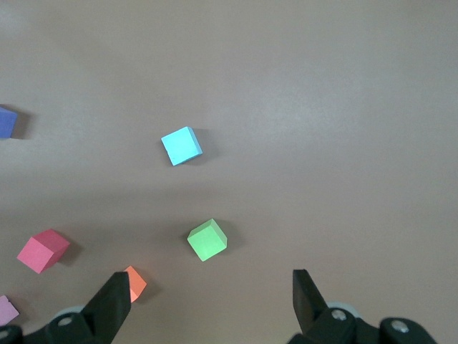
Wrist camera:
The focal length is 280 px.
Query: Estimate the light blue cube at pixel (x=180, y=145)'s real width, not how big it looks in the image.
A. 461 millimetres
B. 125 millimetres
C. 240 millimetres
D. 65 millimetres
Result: D.
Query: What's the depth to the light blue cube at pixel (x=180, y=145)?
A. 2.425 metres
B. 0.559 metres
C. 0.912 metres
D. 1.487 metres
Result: B.
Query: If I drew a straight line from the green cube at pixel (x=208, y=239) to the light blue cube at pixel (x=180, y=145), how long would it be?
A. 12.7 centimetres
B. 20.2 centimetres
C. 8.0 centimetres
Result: B.
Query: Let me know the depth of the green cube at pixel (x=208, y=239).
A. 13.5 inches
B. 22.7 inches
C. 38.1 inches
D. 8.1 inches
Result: B.
